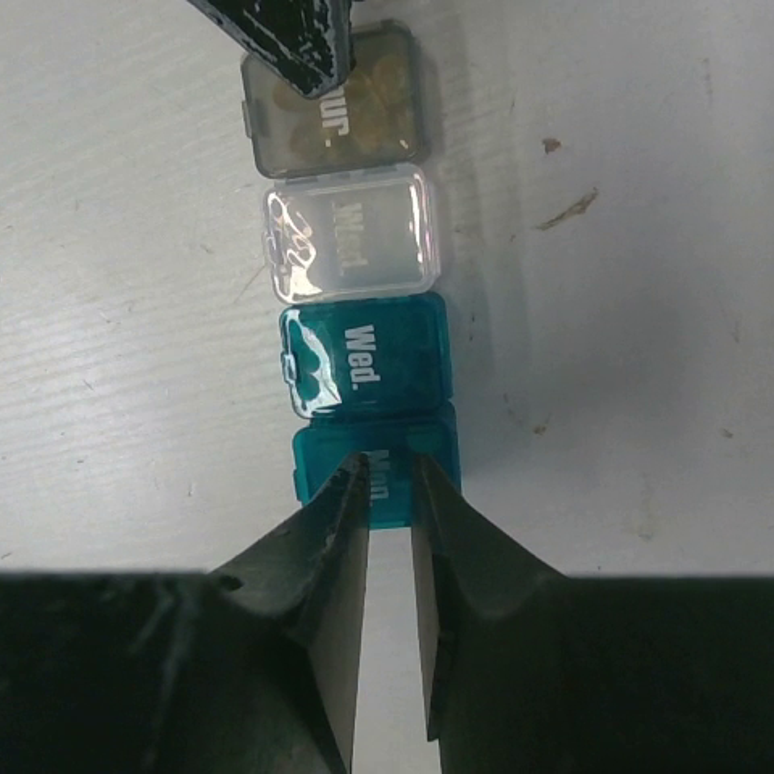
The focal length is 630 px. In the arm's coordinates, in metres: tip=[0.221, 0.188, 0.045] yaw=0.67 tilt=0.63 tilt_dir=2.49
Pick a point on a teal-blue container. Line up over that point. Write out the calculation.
Teal-blue container: pixel (362, 363)
Spot straight below the gripper: (392, 460)
Offset right in the image: about -0.007 m
Offset up in the image: about 0.023 m
Image right, in the arm's axes = (cos(yaw), sin(yaw)) = (cos(0.67), sin(0.67)) = (0.784, 0.621)
Image up, in the arm's axes = (-sin(yaw), cos(yaw)) = (-0.621, 0.784)
Move = offset right * image right + offset up * image up = -0.007 * (0.784, 0.621) + 0.023 * (-0.621, 0.784) = (-0.020, 0.014) m
Target = tip + move = (0.221, 0.188) + (-0.020, 0.014) = (0.201, 0.202) m
Distance to move = sqrt((-0.020)^2 + 0.014^2) = 0.024 m
Already lined up (within 0.02 m)? 0.024 >= 0.02, so no
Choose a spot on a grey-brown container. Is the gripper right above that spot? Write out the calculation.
Grey-brown container: pixel (362, 137)
Spot straight below the gripper: (392, 460)
Offset right in the image: about -0.006 m
Offset up in the image: about 0.074 m
Image right, in the arm's axes = (cos(yaw), sin(yaw)) = (cos(0.67), sin(0.67)) = (0.784, 0.621)
Image up, in the arm's axes = (-sin(yaw), cos(yaw)) = (-0.621, 0.784)
Move = offset right * image right + offset up * image up = -0.006 * (0.784, 0.621) + 0.074 * (-0.621, 0.784) = (-0.051, 0.054) m
Target = tip + move = (0.221, 0.188) + (-0.051, 0.054) = (0.170, 0.242) m
Distance to move = sqrt((-0.051)^2 + 0.054^2) = 0.074 m
Lined up (within 0.02 m)? 0.074 >= 0.02, so no
